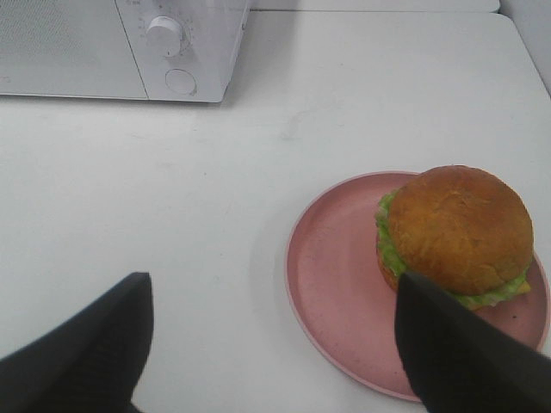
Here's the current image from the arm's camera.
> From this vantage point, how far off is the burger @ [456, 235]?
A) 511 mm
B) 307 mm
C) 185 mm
B
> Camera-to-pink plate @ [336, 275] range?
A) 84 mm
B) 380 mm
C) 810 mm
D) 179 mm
B
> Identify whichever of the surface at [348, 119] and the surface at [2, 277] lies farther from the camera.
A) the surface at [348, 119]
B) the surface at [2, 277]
A
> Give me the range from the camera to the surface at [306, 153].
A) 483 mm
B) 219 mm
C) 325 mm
A
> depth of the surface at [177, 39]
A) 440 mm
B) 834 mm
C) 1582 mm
A
